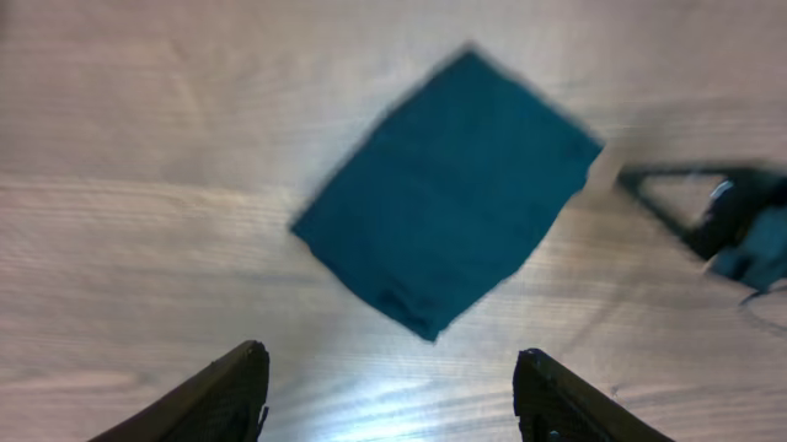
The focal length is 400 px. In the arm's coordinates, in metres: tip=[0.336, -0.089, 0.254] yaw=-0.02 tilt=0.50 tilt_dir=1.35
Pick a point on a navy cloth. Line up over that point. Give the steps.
Navy cloth: at (424, 222)
Going straight down, the gripper lands at: (361, 268)
Offset right in the image ≈ 0.055 m
Offset up in the image ≈ 0.040 m
Image right, in the arm's axes = (cos(yaw), sin(yaw)) = (cos(-0.02), sin(-0.02)) = (1.000, -0.020)
Image up, in the arm's axes = (-sin(yaw), cos(yaw)) = (0.020, 1.000)
Move = offset right × image right + offset up × image up = 0.055 × (1.000, -0.020) + 0.040 × (0.020, 1.000) = (0.056, 0.039) m
Target = tip + move = (0.336, -0.089) + (0.056, 0.039) = (0.392, -0.050) m
Distance to move = √(0.056² + 0.039²) = 0.068 m
Lined up already (within 0.02 m)? 0.068 ≥ 0.02, so no
